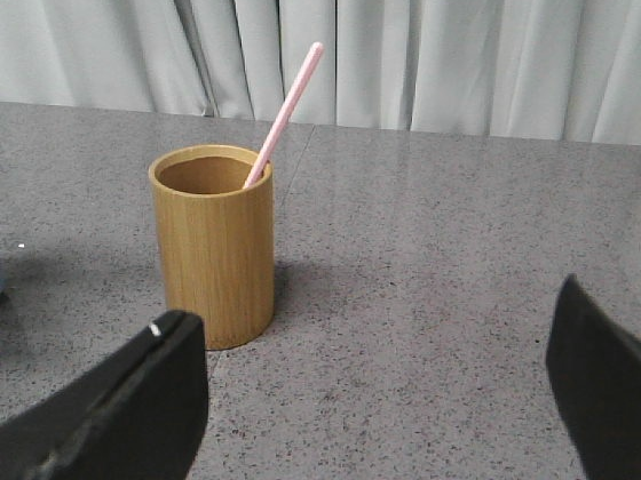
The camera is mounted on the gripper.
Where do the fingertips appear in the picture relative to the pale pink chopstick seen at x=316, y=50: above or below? Below.
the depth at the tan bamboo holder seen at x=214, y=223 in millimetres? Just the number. 367
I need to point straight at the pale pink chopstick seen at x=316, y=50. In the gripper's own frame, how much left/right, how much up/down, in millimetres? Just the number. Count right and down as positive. -36, -28
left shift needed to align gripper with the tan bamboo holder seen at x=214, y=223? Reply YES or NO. YES.
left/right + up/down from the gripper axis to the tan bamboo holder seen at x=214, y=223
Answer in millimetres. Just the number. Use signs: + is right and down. -101, 77
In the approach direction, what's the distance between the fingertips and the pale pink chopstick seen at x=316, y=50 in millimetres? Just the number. 285
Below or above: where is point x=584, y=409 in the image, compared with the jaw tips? Below.
